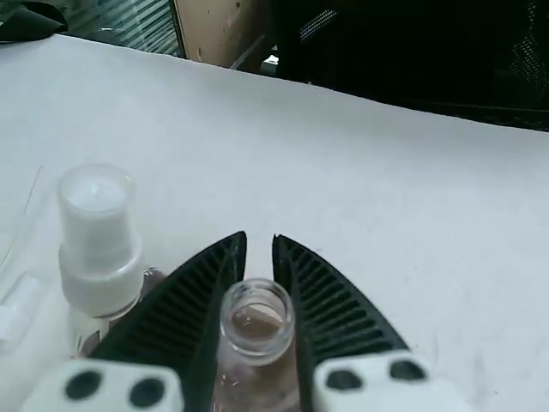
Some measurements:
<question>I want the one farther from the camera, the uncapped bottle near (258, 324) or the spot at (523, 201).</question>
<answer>The spot at (523, 201)</answer>
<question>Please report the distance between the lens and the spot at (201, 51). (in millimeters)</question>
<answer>1049 mm</answer>
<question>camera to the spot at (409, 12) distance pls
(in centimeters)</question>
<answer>39.1 cm</answer>
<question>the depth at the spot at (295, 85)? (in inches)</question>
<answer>16.5 in</answer>
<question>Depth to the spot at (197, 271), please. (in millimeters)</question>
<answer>113 mm</answer>
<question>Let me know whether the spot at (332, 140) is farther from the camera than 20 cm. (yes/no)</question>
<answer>Yes</answer>
